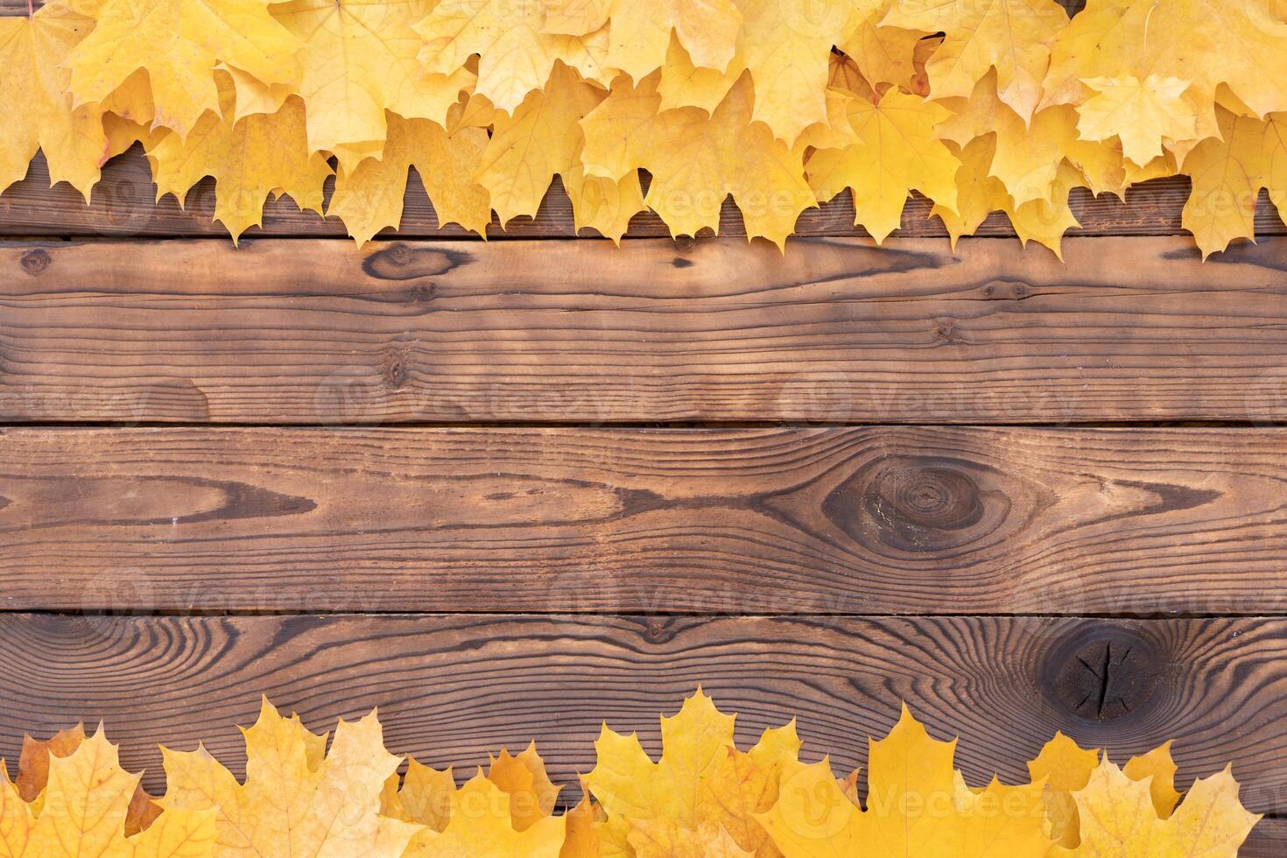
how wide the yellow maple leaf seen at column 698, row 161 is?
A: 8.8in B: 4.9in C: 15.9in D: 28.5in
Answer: B
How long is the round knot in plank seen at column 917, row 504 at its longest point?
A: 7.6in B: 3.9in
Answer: B
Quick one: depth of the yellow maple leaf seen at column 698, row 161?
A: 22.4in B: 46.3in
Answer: A
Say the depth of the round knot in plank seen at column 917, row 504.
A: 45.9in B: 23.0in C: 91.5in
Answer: B
